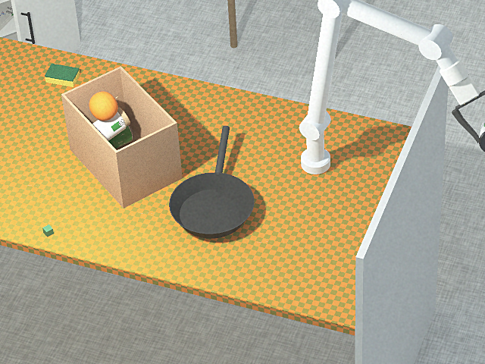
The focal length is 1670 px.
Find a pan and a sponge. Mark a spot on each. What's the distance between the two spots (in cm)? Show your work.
Pan: at (212, 200), depth ≈ 475.5 cm
Sponge: at (62, 75), depth ≈ 512.3 cm
Gap in the image plane ≈ 60.0 cm
Depth gap = 512.3 - 475.5 = 36.8 cm
Distance = √(gap in the image plane² + depth gap²) = √(60.0² + 36.8²) = 70.4 cm
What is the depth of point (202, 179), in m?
4.776
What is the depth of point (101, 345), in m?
5.435
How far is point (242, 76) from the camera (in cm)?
632.6
